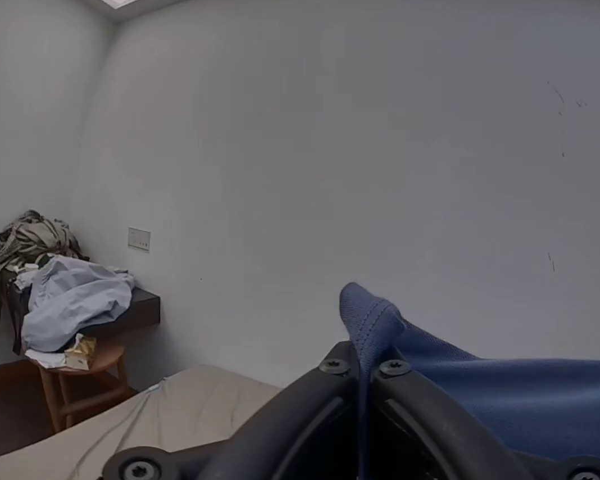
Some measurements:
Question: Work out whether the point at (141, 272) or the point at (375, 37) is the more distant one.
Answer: the point at (141, 272)

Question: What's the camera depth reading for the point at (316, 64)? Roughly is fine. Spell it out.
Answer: one hundred sixteen centimetres

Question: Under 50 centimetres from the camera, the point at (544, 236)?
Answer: no

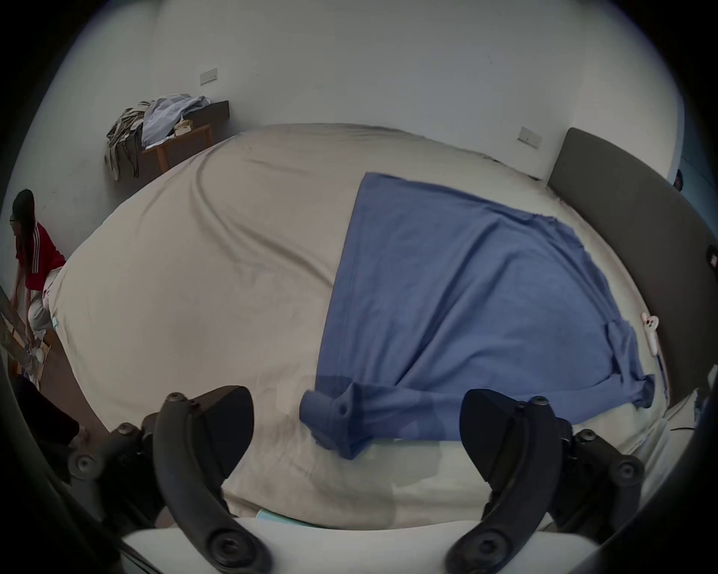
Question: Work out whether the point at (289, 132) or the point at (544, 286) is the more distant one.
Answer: the point at (289, 132)

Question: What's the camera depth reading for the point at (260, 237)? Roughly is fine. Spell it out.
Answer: twenty-six centimetres

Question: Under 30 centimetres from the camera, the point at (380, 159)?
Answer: no

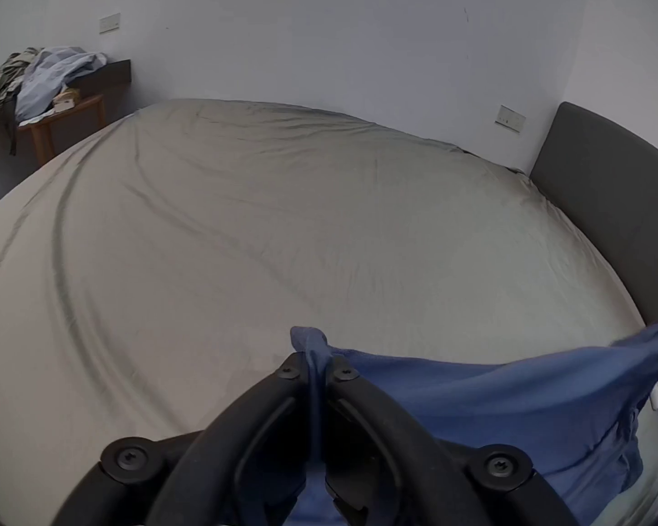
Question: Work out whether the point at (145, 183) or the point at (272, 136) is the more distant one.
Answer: the point at (272, 136)

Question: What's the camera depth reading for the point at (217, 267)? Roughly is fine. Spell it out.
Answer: thirty-two centimetres

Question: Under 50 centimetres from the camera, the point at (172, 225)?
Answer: yes

